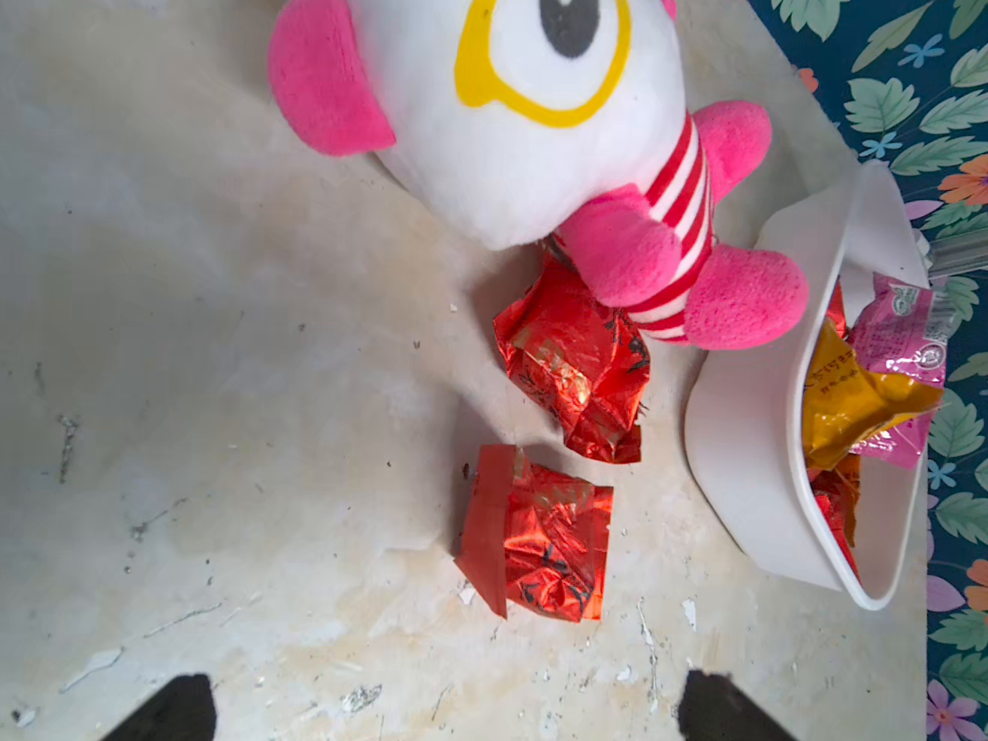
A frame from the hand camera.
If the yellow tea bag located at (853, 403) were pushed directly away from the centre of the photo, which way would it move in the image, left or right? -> Right
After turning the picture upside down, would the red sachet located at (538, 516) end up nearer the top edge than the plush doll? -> Yes
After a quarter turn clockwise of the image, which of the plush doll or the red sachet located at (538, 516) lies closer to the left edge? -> The red sachet
